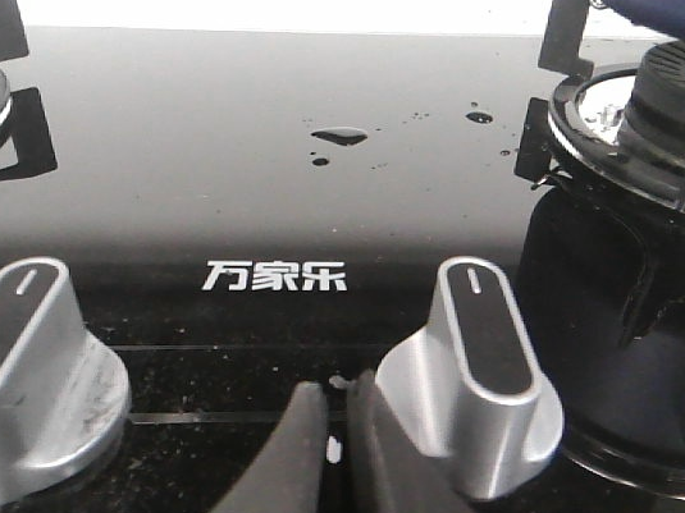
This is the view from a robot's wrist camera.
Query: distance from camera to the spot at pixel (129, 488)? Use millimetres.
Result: 151 millimetres.
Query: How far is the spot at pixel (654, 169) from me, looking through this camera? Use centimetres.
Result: 27.3 centimetres.
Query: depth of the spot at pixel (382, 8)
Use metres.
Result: 0.524 metres.
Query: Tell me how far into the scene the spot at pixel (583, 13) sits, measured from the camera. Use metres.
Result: 0.338 metres.
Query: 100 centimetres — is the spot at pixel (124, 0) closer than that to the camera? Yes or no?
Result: Yes.
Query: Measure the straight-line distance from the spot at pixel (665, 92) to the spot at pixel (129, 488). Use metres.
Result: 0.265 metres.
